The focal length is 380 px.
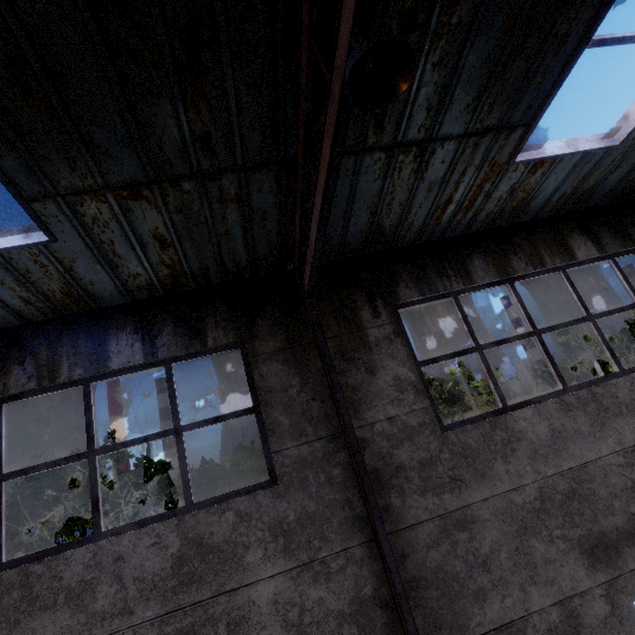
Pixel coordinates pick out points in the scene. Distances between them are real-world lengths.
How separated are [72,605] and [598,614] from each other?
635 cm

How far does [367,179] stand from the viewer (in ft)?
16.4

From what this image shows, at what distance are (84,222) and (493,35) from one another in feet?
15.5

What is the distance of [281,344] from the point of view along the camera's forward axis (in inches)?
225

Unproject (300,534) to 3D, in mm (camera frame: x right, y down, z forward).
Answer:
(-212, 2746, 4781)

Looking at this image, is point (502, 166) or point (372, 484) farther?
point (502, 166)

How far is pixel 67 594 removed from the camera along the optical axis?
4.30 metres

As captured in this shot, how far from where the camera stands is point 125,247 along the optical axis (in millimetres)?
4762

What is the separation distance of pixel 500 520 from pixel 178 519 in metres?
4.20

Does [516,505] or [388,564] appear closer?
[388,564]

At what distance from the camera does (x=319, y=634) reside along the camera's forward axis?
14.5ft

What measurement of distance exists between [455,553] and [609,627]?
2050 millimetres

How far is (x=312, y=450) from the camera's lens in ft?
17.0

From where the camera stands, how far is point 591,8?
387 centimetres

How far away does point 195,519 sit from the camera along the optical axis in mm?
4724

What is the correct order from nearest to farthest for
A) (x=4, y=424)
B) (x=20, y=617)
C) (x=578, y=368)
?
(x=20, y=617) → (x=4, y=424) → (x=578, y=368)

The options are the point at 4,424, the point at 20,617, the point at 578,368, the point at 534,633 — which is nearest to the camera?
the point at 20,617

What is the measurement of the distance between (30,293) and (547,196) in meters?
8.15

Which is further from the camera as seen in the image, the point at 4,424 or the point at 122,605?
the point at 4,424

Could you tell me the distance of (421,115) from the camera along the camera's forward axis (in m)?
4.37

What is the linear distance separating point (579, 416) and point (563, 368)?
117ft

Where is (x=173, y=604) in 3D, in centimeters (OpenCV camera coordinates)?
(-167, 333, 437)

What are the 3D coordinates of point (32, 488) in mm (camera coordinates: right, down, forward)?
(-14835, 8906, 19595)
